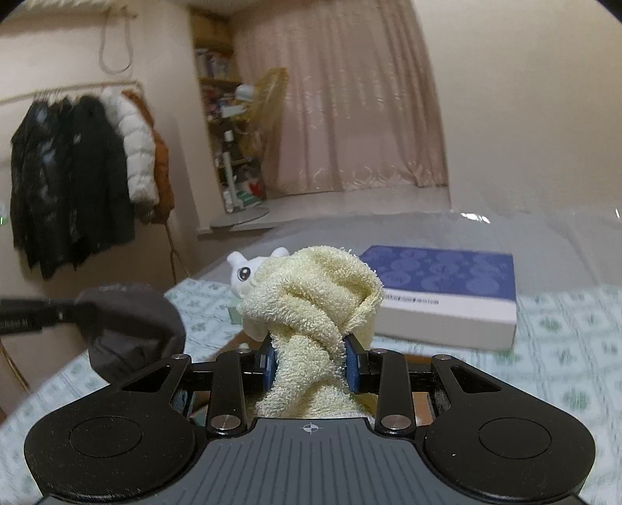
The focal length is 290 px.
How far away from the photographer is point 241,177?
6.805 ft

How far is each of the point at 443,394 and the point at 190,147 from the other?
1.916 metres

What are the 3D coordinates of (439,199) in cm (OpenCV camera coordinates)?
(65.4, -34.8, 135.4)

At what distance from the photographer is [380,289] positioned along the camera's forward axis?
0.479 ft

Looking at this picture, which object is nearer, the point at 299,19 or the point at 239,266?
the point at 239,266

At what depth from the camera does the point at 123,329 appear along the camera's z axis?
0.226 meters

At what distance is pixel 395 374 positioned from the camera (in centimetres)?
8.5

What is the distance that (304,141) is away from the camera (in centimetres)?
202.8

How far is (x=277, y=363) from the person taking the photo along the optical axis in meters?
0.118

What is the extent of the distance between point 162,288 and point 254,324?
5.541 ft

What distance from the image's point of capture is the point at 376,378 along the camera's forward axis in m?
0.098

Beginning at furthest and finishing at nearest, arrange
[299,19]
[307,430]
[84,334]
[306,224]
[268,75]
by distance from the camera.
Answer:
[299,19] > [268,75] > [306,224] > [84,334] > [307,430]

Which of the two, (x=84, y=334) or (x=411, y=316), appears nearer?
(x=84, y=334)

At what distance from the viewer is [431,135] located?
1569mm

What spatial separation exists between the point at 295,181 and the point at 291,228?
107.4 cm

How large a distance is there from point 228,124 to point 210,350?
150.7 cm

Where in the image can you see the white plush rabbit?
[245, 274]

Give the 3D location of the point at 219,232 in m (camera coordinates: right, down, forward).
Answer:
(-0.548, -0.211, 1.674)
